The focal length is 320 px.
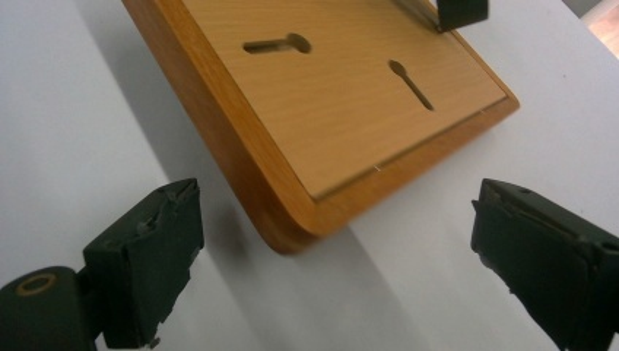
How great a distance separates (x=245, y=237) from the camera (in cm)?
11.5

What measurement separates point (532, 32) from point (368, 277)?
0.29 metres

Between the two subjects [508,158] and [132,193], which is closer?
[132,193]

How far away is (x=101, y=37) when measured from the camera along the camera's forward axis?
128 millimetres

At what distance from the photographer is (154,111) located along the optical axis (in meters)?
0.12

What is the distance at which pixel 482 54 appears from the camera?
9.07 inches

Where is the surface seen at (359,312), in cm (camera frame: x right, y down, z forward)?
(1.9, 5.0, 11.7)

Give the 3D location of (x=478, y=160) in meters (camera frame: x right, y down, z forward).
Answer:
(0.095, -0.009, 0.177)

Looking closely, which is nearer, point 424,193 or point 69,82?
point 69,82

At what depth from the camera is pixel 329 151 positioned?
0.10 m

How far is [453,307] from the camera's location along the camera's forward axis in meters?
0.13

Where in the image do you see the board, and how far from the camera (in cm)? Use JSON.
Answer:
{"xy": [329, 117], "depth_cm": 10.2}

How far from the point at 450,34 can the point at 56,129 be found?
0.19m

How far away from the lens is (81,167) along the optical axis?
0.347 ft

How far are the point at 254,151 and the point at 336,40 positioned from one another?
0.223 feet

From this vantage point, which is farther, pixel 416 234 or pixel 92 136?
pixel 416 234

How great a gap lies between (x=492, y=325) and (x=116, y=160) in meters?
0.16

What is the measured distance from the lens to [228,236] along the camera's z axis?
0.11 metres
